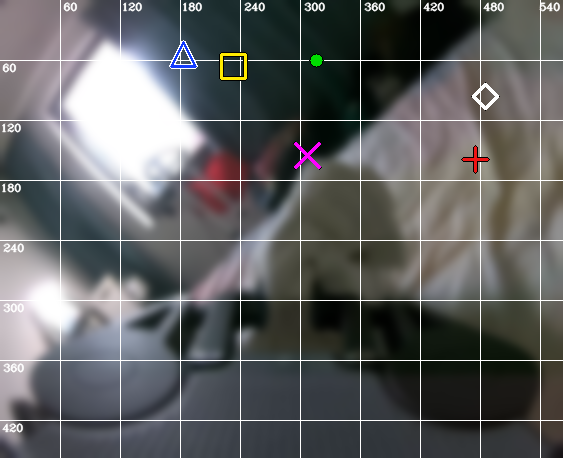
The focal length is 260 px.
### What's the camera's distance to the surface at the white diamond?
0.37 m

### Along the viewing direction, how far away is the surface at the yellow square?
1.38 m

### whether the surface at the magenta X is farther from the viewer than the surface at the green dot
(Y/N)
N

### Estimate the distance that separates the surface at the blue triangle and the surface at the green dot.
0.84 m

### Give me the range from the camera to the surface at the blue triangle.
1.29 m

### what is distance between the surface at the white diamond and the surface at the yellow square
1.43 m

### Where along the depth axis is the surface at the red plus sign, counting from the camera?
0.32 m

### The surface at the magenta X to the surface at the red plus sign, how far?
0.85 m

